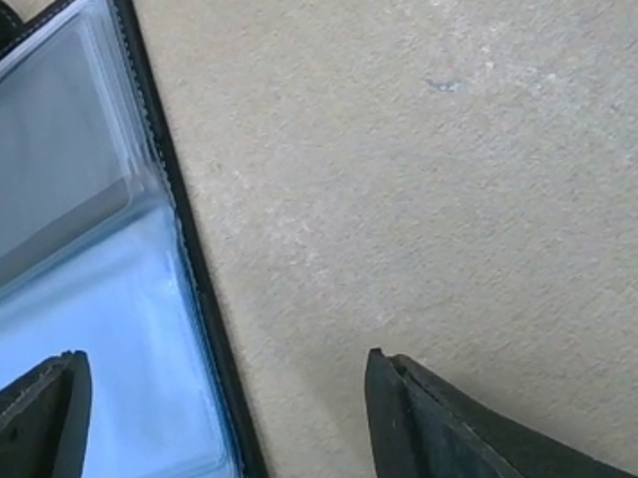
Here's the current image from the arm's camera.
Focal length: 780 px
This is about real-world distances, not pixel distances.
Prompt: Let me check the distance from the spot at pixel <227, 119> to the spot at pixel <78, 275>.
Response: Roughly 5.8 cm.

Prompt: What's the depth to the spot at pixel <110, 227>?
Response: About 19.9 cm from the camera.

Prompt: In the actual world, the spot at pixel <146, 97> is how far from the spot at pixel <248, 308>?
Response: Approximately 6.4 cm.

